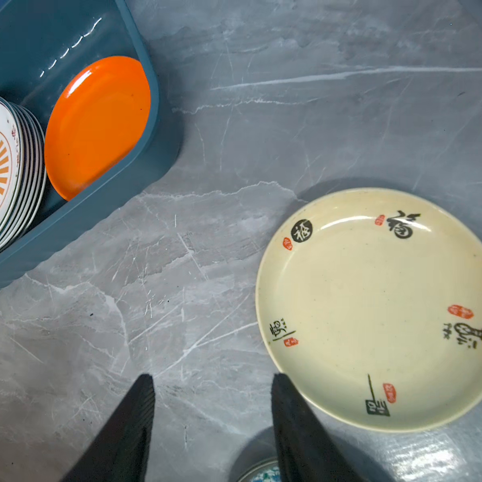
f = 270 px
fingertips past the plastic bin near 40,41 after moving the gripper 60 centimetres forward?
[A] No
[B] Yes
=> B
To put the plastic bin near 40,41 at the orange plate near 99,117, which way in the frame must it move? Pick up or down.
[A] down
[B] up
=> A
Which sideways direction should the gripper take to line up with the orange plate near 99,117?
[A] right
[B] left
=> B
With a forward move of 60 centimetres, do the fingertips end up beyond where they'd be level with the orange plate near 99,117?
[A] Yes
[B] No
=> A
